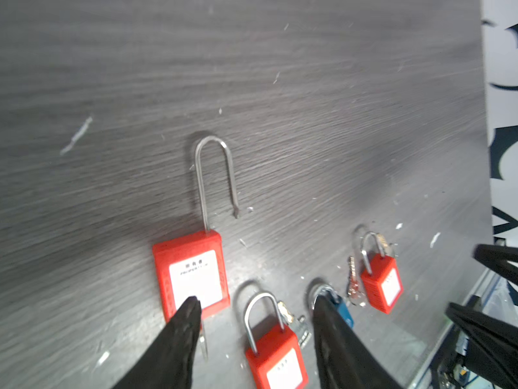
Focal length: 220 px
1. lateral delta fingertips to the lock at pixel (273, 354)
No need to be exact.
15 mm right
2. Give the horizontal offset in the image from the fingertips to the red padlock at pixel (191, 270).
A: 36 mm left
B: 36 mm right
A
3. Along the gripper's pointing direction, would the lock at pixel (273, 354) lie beyond a 60 mm advance?
A: Yes
B: No
B
